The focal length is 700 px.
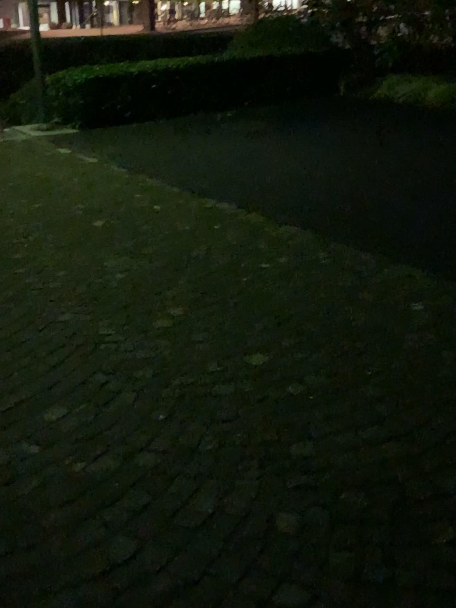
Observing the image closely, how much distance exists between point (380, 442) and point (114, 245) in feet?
8.39

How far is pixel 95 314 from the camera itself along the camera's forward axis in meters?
3.63

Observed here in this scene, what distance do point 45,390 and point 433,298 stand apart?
2.11 meters

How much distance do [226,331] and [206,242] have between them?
1.31 metres

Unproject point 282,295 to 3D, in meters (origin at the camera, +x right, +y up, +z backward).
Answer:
(0.30, 0.05, -3.85)

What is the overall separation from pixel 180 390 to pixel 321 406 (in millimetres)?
590

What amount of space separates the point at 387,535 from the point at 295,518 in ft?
0.94

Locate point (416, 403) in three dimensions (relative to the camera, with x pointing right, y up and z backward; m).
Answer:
(0.76, -0.40, -2.82)

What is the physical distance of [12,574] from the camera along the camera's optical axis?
2000 millimetres

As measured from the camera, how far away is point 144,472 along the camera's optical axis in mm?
2437

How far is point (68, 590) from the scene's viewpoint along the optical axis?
1944mm

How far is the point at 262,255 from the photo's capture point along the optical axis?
4.41 metres

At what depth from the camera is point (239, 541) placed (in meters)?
2.12

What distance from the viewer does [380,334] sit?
3.40 metres

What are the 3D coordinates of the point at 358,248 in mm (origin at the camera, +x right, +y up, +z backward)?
(841, 356, -4529)

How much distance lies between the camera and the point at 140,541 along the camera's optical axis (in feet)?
6.98

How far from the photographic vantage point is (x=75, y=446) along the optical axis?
2.58 m
